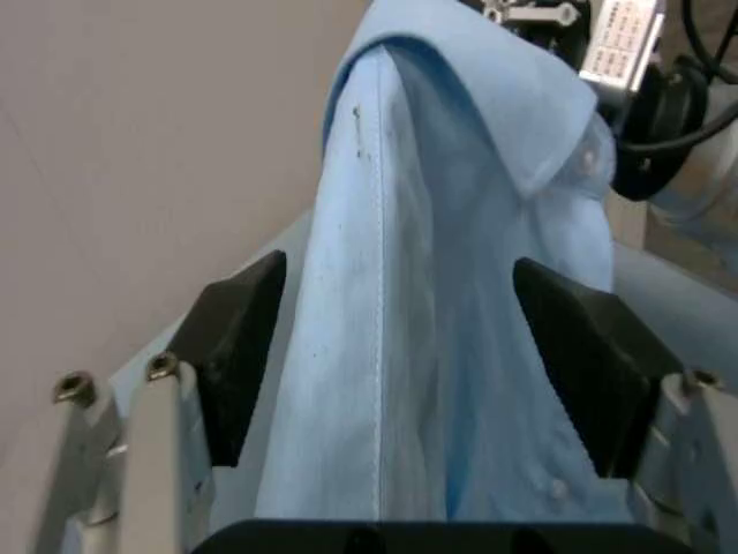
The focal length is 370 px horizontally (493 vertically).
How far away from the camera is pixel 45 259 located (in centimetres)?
52.5

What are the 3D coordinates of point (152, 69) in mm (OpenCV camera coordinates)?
(-328, -243, 574)

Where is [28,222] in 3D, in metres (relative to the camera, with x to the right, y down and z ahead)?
(-0.460, -0.059, 0.507)

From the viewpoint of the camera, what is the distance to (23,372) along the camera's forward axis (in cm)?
52.1

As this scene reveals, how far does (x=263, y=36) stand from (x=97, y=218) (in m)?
0.377

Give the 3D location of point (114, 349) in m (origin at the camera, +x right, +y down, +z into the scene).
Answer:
(-0.401, 0.083, 0.596)

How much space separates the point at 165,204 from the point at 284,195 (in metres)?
0.233

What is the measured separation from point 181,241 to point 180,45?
0.239m

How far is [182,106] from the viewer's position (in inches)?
24.26

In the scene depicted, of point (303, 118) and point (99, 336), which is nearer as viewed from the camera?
point (99, 336)

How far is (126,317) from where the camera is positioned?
1.976 feet

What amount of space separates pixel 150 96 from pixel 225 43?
5.97 inches

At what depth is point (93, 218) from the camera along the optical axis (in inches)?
21.84

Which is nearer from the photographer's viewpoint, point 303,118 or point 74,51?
point 74,51

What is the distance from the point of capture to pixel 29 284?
51.7 centimetres

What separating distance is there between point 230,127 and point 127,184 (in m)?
0.187

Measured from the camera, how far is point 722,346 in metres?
0.557

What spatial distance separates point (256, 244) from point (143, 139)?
238 millimetres

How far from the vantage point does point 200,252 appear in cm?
67.1

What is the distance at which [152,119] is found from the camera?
0.587 m

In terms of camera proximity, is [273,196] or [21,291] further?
[273,196]
